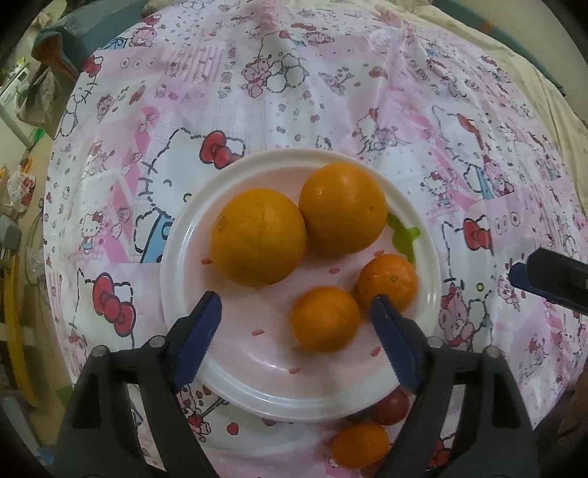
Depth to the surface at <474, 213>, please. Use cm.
Close to 17.2 centimetres.
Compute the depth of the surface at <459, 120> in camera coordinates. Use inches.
It's roughly 8.3 inches from the lens.
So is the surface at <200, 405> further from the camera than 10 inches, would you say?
no
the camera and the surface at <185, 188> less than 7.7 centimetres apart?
no
